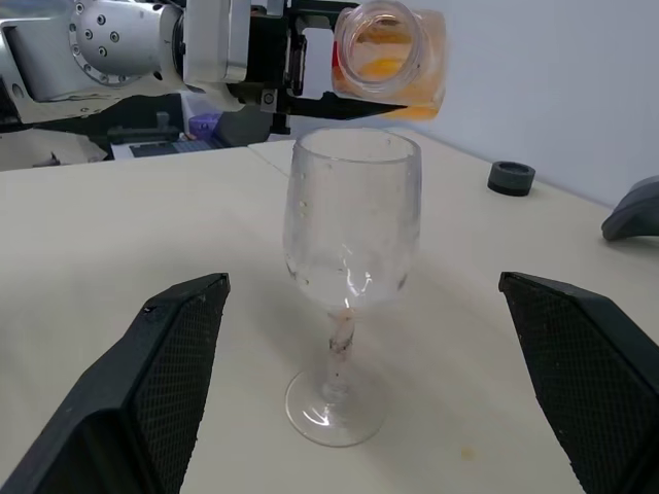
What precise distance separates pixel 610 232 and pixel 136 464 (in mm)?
548

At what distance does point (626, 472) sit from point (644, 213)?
1.599 ft

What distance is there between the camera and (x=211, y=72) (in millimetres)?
212

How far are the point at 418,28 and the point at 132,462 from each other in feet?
0.63

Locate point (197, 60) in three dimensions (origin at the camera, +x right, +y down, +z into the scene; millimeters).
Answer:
(-65, -98, 209)

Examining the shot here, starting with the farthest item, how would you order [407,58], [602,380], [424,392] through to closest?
[424,392], [407,58], [602,380]

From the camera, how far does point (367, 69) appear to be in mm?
190

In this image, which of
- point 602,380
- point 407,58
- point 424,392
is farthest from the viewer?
point 424,392

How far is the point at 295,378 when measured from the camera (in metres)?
0.29

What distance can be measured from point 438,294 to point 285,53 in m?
0.25

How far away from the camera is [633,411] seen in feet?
0.20

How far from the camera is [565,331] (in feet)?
0.25

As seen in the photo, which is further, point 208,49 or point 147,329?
point 208,49

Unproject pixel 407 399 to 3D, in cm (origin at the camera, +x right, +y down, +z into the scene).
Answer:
(5.7, 10.2, 27.4)

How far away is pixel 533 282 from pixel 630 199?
0.46m

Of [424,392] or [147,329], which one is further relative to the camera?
[424,392]

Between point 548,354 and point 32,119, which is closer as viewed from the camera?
point 548,354

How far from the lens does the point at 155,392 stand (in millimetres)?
63

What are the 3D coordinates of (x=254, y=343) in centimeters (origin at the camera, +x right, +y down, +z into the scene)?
(-5.3, 7.3, 31.4)

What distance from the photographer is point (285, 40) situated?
8.62 inches

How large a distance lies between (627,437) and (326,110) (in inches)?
8.13

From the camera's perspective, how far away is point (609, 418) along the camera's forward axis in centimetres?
6.5

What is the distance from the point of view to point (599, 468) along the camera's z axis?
0.07m
